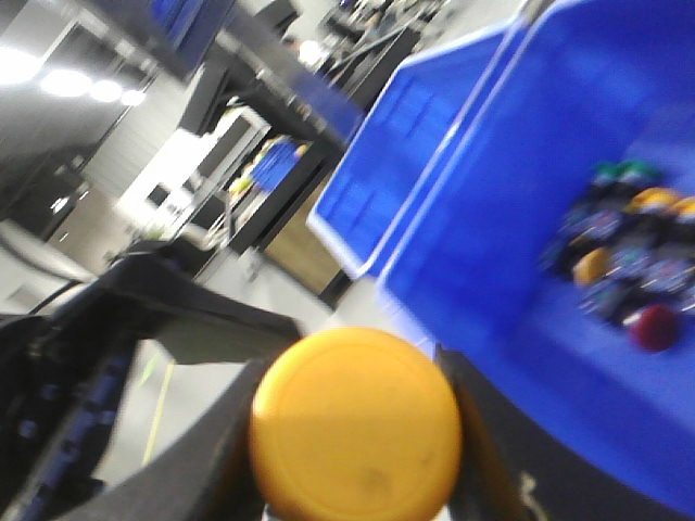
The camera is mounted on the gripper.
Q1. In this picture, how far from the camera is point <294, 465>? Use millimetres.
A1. 88 millimetres.

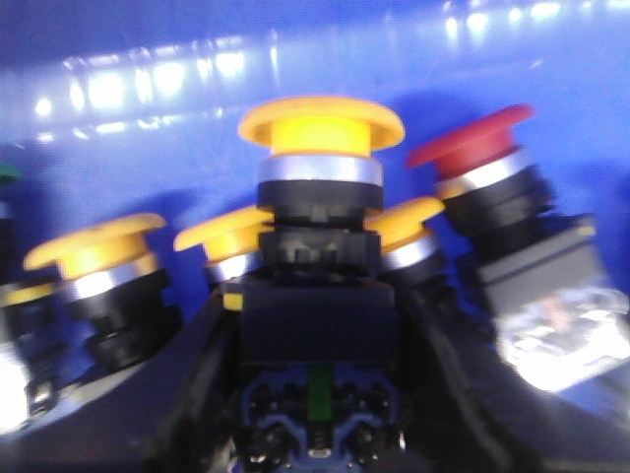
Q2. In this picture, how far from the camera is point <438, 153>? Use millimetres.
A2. 135 millimetres.

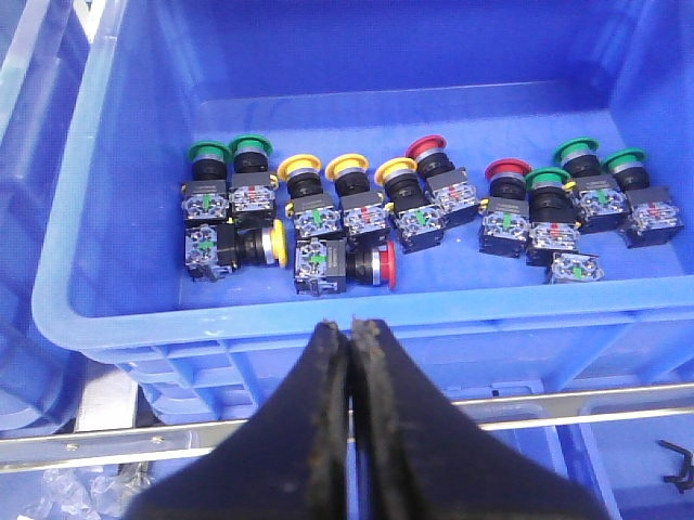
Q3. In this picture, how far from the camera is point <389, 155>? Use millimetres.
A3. 489 millimetres.

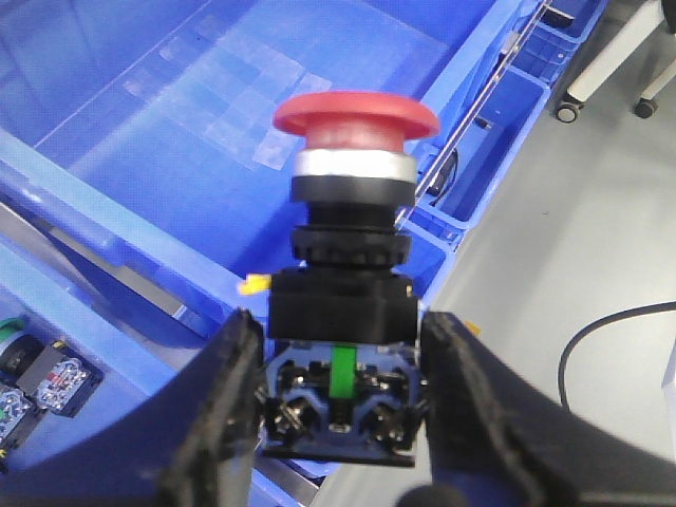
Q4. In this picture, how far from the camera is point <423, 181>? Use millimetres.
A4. 532 millimetres.

